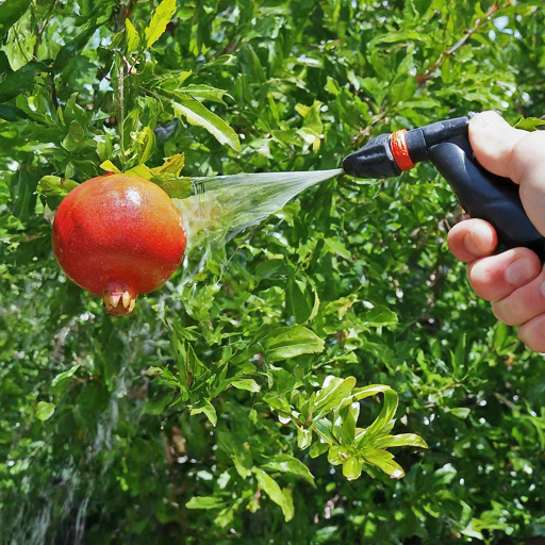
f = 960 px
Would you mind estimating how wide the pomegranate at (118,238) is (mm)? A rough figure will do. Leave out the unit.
77
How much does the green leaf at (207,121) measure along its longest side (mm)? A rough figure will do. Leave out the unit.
55
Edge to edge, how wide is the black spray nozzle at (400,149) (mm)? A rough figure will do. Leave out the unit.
25
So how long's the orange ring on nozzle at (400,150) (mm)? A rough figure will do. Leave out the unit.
27
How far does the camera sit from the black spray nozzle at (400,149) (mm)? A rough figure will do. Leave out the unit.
646
